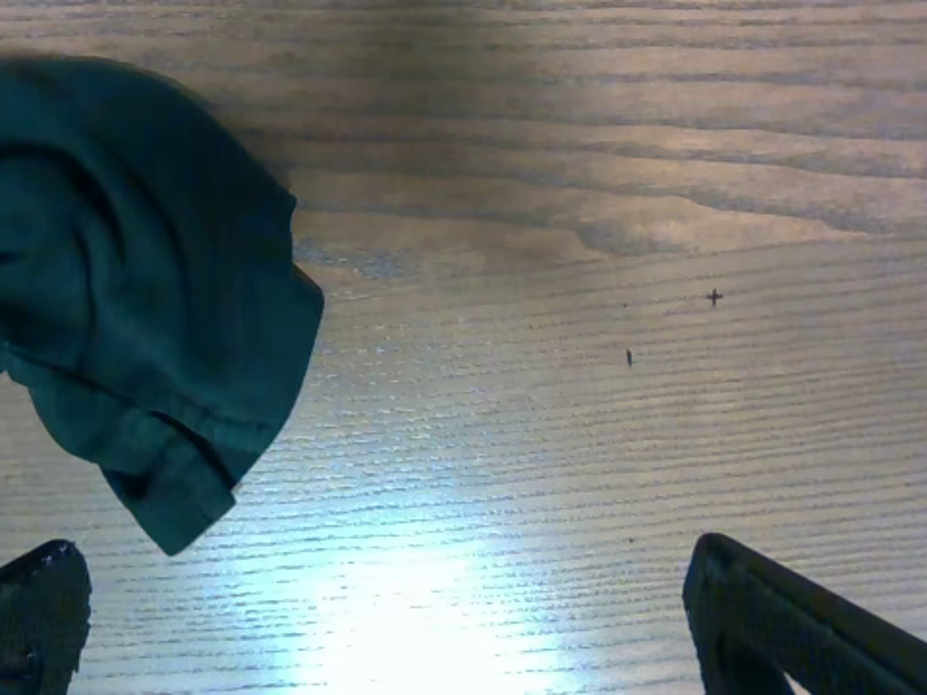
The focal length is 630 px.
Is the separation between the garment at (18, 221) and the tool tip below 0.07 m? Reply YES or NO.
NO.
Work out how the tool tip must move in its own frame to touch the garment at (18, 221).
Left: 0.102 m, then up: 0.026 m, then forward: 0.108 m.
